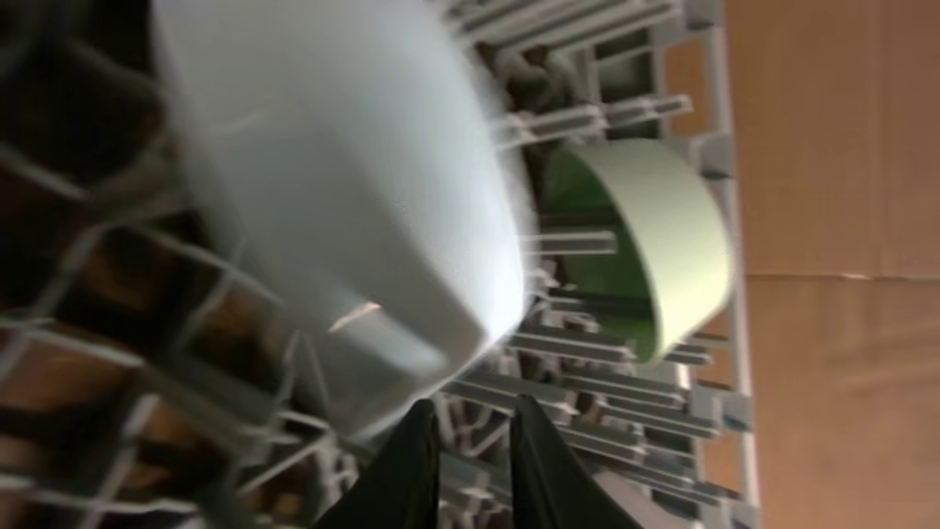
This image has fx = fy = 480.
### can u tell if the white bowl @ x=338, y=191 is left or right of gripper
left

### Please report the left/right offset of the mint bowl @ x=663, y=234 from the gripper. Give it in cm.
right: 8.3 cm

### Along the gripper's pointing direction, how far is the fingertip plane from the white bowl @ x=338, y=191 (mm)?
71 mm

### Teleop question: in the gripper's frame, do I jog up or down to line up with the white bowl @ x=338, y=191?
up

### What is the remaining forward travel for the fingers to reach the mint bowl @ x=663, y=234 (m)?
0.118 m

